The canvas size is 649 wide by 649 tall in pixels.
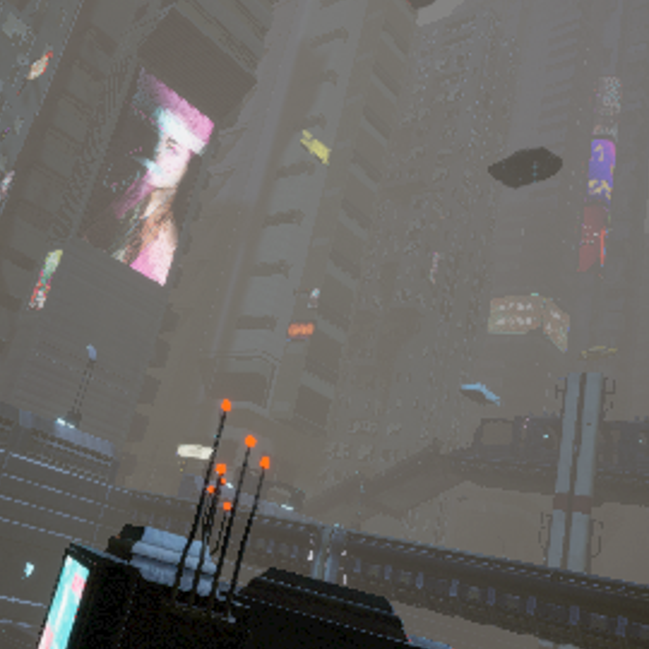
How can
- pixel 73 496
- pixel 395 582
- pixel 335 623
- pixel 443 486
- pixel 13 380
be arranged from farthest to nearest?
pixel 443 486
pixel 13 380
pixel 73 496
pixel 395 582
pixel 335 623

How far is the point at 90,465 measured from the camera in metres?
37.7

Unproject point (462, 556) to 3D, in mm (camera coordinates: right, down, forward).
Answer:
(4729, 8272, 28933)

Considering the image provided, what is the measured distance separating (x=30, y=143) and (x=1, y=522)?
30.4m

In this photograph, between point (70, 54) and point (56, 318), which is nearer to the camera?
point (56, 318)

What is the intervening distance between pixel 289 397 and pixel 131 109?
3229 cm

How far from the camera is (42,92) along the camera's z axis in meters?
49.5

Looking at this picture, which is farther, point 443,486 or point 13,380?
point 443,486

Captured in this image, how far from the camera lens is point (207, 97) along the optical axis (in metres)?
58.6

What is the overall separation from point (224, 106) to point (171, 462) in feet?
120

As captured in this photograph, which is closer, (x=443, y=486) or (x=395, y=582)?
(x=395, y=582)

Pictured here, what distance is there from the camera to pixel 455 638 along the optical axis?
6298cm

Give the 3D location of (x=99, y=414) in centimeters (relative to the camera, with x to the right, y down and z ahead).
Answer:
(-1535, 606, 5061)

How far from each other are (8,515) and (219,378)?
45038 millimetres

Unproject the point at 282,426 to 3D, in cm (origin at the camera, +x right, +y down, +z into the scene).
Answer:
(-462, 1005, 7699)

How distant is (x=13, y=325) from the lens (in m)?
48.9

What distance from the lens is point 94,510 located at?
122 feet

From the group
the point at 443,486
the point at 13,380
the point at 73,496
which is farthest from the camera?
the point at 443,486

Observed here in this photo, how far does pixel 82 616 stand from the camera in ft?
15.7

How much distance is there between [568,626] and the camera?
2515cm

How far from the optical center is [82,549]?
244 inches

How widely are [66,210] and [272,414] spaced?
32.2 m

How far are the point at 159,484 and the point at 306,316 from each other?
861 inches
